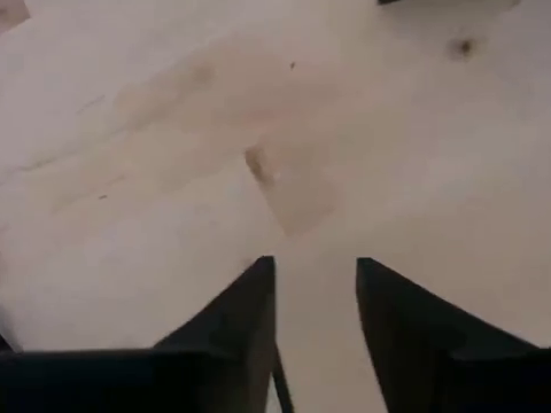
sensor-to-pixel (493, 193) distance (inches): 5.6
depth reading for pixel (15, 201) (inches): 5.8
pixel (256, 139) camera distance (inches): 5.6
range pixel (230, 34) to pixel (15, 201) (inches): 4.2
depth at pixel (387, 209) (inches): 5.6
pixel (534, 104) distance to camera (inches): 5.5
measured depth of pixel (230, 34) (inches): 5.6
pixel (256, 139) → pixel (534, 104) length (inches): 4.2
